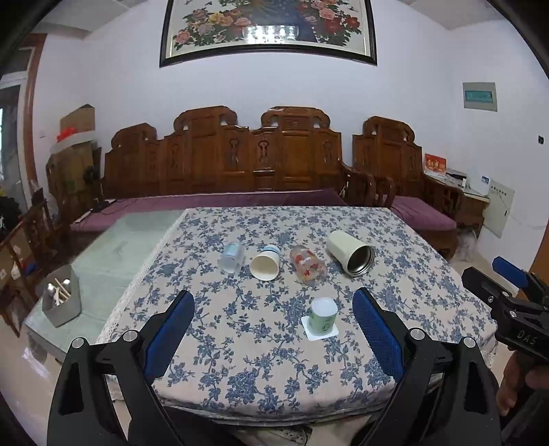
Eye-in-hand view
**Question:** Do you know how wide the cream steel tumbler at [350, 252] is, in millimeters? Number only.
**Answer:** 80

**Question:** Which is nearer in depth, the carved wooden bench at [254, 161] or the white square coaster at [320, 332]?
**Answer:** white square coaster

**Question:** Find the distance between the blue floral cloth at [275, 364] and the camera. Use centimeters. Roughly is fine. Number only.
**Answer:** 31

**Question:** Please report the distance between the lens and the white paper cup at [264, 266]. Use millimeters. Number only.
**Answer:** 502

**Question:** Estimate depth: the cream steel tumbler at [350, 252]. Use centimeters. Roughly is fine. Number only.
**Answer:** 49

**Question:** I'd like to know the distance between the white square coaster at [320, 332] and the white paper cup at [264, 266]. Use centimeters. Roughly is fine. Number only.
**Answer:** 21

